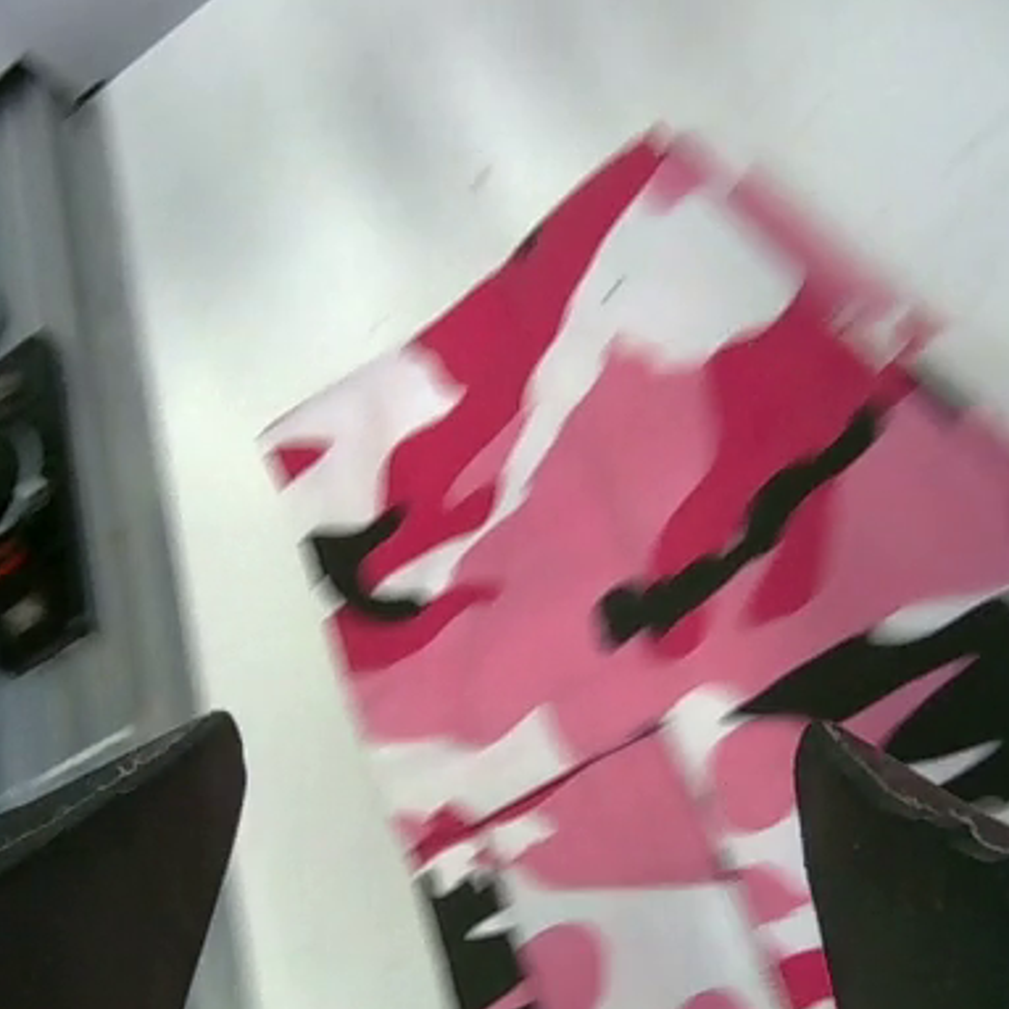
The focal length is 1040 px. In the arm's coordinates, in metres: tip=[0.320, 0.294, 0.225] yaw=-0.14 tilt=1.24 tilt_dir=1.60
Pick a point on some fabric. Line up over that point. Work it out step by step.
Fabric: at (649, 517)
Spot straight below the gripper: (824, 869)
Gap right in the image ≈ -0.051 m
Gap up in the image ≈ 0.124 m
Image right, in the arm's axes = (cos(yaw), sin(yaw)) = (cos(-0.14), sin(-0.14)) = (0.990, -0.140)
Image up, in the arm's axes = (-sin(yaw), cos(yaw)) = (0.140, 0.990)
Move = gap right × image right + gap up × image up = -0.051 × (0.990, -0.140) + 0.124 × (0.140, 0.990) = (-0.033, 0.130) m
New position = tip + move = (0.320, 0.294) + (-0.033, 0.130) = (0.287, 0.424) m
Length of the move = √((-0.033)² + 0.130²) = 0.134 m
Lined up before the move (within 0.02 m)? 0.134 ≥ 0.02, so no
